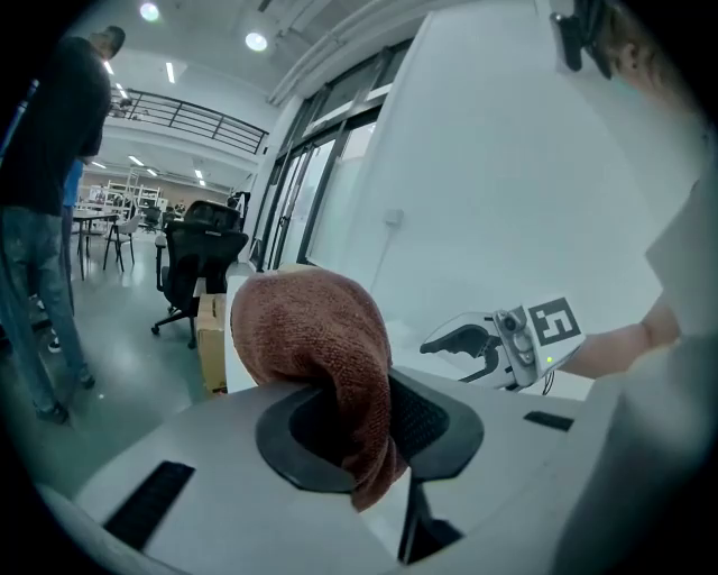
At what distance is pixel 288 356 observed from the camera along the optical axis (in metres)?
0.07

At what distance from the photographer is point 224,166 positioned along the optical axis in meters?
3.18

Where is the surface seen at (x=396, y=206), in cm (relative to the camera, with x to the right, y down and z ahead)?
(18.8, -42.4, 85.1)

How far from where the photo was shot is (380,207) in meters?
0.92

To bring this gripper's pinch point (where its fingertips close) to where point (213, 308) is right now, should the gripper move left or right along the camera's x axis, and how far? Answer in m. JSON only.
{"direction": "left", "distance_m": 0.856}

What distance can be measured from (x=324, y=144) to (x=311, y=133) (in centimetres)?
47.7

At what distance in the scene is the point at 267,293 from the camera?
89 mm

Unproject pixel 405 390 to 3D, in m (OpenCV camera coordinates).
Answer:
(0.022, 0.053, 0.076)

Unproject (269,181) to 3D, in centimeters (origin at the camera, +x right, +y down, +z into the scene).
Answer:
(-213.2, -242.1, 331.6)

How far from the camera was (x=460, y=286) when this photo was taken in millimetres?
617

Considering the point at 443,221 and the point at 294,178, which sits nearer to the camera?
the point at 443,221

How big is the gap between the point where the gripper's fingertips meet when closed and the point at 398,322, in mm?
529

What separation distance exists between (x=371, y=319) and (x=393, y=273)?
757 millimetres

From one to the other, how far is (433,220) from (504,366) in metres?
0.70

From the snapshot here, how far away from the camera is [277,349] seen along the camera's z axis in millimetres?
78

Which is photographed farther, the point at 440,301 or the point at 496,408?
the point at 440,301

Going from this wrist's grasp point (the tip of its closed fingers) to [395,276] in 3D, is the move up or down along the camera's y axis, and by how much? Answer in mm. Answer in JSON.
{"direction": "up", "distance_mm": 95}

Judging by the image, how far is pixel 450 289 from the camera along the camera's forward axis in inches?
25.37

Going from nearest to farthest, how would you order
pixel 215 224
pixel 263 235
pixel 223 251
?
pixel 215 224 < pixel 223 251 < pixel 263 235

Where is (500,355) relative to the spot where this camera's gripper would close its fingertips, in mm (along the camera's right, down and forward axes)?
(167, 35, 59)

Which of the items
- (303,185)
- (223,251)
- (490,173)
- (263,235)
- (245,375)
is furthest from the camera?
(263,235)

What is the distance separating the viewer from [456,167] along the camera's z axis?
64.3 cm

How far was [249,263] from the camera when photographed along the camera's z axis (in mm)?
3518

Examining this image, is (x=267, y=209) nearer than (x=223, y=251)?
No

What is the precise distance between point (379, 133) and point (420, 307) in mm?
1190

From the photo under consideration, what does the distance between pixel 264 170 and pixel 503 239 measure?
4582 millimetres

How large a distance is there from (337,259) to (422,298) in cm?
60.2
